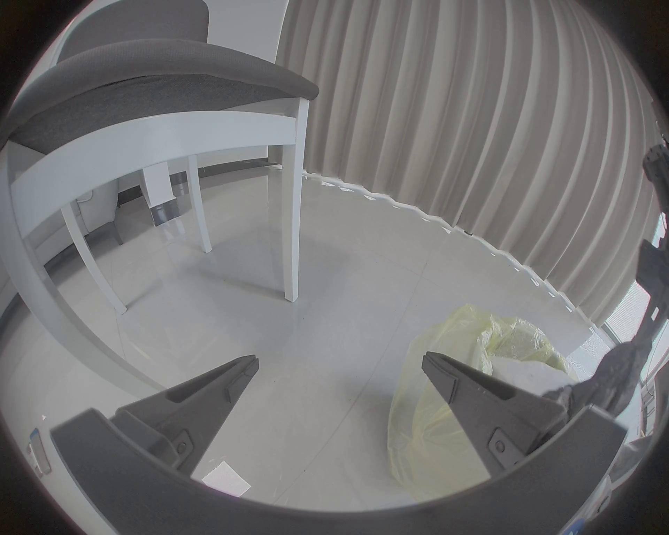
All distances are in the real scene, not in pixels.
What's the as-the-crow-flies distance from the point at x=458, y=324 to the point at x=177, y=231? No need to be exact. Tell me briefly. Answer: Estimated: 96 centimetres.
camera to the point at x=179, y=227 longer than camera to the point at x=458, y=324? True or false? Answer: true
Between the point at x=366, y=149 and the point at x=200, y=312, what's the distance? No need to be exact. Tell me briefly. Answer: My estimate is 143 centimetres.
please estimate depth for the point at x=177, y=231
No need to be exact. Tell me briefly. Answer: About 62 centimetres.
